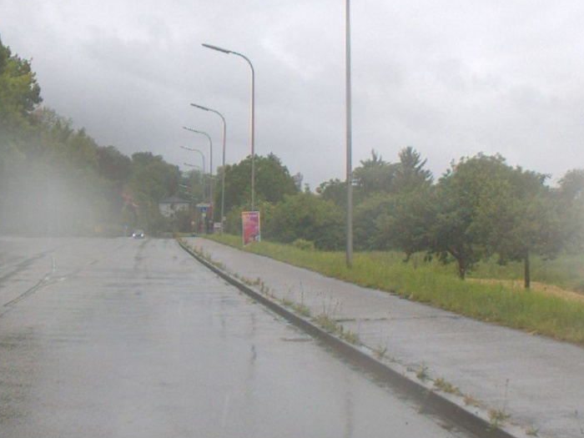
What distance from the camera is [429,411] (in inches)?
436

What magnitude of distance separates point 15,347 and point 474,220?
57314 mm

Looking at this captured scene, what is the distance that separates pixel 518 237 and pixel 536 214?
8.20 feet

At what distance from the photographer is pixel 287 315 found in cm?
2192

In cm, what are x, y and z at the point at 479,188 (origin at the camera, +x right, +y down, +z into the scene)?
(990, -155, 7331)

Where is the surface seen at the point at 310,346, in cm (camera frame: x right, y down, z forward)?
(22, 150, 1672)

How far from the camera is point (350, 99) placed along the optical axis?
108 ft

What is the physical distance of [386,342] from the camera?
15.2 meters

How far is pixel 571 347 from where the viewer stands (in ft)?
48.4

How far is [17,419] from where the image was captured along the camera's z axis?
33.4 feet

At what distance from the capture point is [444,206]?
7418 cm

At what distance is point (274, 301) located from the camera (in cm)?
2459

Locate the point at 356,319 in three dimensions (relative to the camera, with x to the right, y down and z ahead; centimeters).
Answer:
(90, 135, 1927)

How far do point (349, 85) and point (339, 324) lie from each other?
15392mm

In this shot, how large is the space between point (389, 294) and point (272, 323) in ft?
15.5

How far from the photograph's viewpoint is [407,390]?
12550 mm
